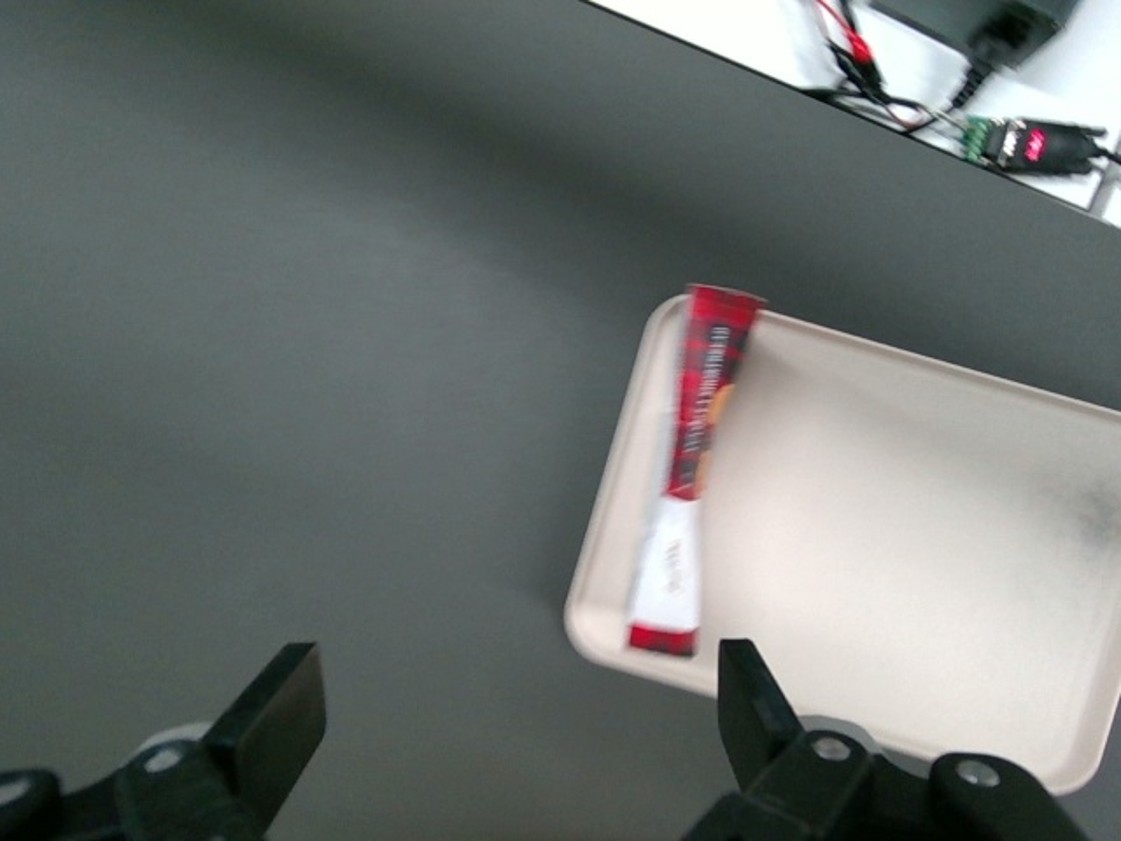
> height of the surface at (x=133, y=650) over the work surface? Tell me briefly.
It's 0.0 centimetres up.
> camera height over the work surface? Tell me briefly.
It's 48.3 centimetres up.
